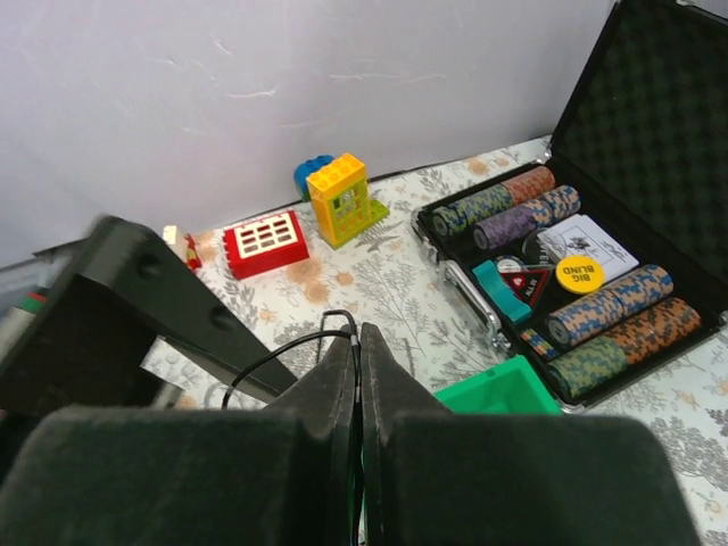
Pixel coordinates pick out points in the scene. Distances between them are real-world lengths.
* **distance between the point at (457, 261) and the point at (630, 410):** 22.7cm
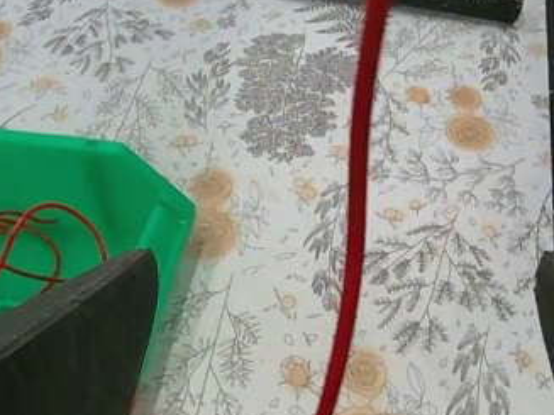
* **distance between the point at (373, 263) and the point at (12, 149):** 23.0cm
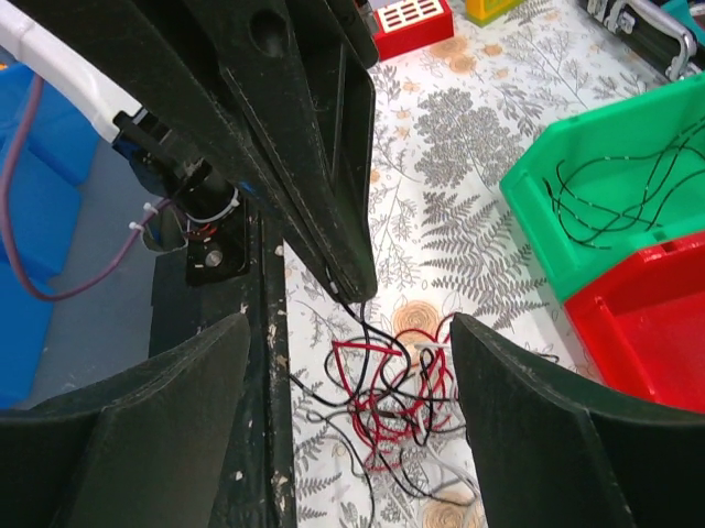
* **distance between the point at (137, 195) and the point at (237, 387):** 49.4cm
